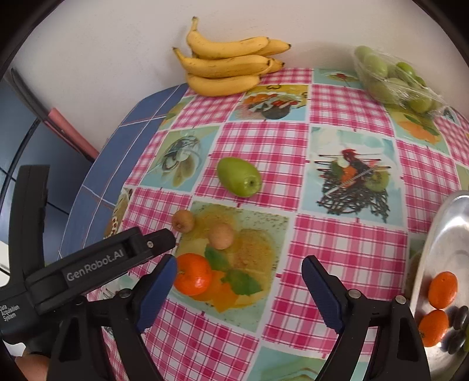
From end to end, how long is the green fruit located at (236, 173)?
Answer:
Probably 5.1 centimeters.
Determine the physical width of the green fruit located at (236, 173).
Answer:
Somewhere near 3.5 centimeters.
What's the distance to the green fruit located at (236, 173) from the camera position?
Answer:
Close to 17.0 centimeters.
